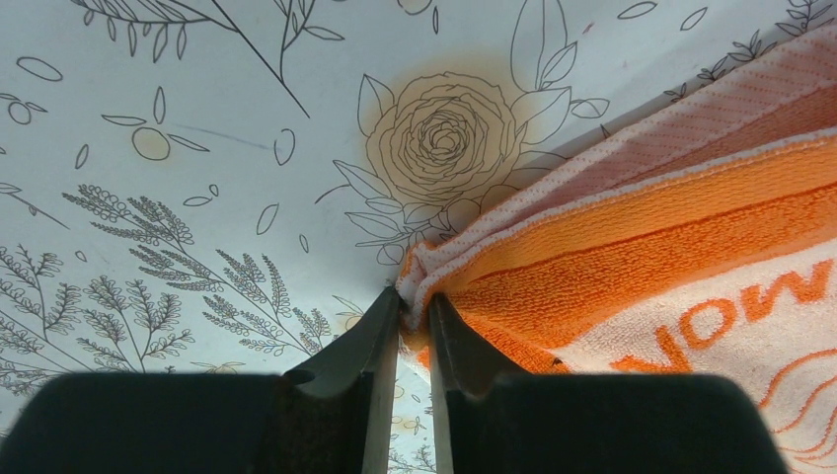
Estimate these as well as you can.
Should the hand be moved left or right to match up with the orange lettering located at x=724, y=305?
Right.
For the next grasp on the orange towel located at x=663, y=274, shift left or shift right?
Right.
